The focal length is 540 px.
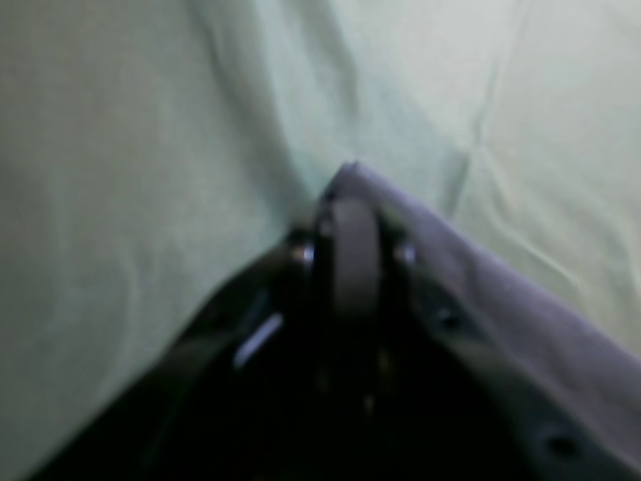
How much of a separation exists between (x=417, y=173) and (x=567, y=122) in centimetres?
10.2

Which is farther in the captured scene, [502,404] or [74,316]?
[74,316]

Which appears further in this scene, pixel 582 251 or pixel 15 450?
pixel 582 251

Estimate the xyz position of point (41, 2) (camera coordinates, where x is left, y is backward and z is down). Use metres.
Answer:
(0.126, -0.252, -0.108)

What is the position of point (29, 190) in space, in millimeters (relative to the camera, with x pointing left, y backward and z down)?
(115, -216, -19)

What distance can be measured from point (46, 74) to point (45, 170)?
0.155ft

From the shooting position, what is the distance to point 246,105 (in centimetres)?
25.3

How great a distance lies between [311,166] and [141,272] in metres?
0.089

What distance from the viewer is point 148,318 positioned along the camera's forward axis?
0.206m

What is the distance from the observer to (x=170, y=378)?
0.073 meters

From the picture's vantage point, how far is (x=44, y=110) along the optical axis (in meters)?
0.231

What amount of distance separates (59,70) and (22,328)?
0.115 metres

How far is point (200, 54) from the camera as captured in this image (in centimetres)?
25.9

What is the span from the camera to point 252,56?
0.265 metres

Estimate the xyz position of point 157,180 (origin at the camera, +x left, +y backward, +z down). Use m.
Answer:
(0.068, -0.230, -0.025)

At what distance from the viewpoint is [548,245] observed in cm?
26.2

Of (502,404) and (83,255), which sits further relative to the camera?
(83,255)

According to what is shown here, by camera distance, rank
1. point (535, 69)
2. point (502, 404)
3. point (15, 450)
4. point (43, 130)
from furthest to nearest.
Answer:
point (535, 69) → point (43, 130) → point (15, 450) → point (502, 404)

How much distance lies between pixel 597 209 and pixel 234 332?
0.254 meters

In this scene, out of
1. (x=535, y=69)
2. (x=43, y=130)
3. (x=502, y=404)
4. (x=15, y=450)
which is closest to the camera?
(x=502, y=404)

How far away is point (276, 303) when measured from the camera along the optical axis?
0.307 feet

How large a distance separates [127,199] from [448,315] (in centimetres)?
16.9

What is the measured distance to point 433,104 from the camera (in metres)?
0.280
